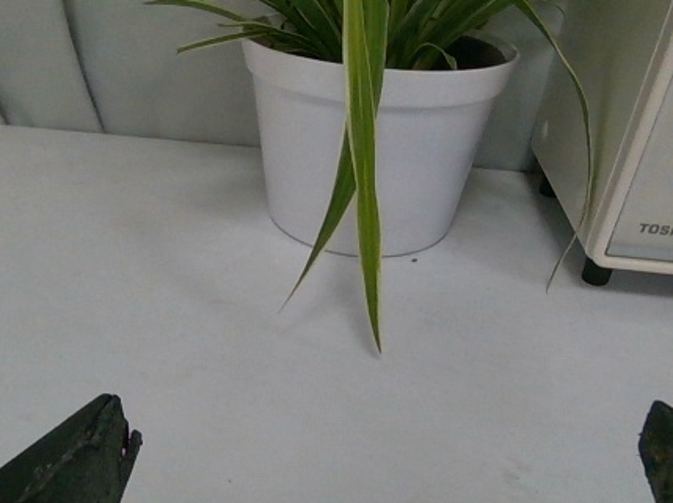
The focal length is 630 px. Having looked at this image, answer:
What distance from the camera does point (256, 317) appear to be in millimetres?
373

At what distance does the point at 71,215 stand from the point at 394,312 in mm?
263

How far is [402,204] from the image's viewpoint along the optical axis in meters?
0.417

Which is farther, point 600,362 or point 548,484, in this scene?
point 600,362

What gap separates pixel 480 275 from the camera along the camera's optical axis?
1.422 ft

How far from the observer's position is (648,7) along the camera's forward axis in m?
0.355

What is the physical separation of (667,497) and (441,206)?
0.357 metres

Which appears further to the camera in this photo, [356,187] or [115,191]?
[115,191]

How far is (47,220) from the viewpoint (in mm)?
469

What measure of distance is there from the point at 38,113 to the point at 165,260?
296mm

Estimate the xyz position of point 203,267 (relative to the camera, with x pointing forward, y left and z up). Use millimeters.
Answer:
(421, 90, -11)

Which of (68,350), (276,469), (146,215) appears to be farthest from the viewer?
(146,215)

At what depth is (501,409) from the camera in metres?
0.317

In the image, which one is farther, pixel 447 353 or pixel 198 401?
pixel 447 353

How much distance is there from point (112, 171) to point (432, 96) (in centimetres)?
32.0

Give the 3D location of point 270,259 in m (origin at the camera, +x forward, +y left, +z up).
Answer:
(0.436, 0.046, -0.006)

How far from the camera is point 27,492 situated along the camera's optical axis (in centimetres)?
7.0

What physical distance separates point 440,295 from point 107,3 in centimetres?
38.8

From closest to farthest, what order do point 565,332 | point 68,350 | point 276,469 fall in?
point 276,469
point 68,350
point 565,332

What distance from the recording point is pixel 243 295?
1.289 ft

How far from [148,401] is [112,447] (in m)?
0.225

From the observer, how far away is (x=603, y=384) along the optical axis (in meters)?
0.340

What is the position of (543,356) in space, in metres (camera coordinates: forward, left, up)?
(0.358, -0.118, -0.061)
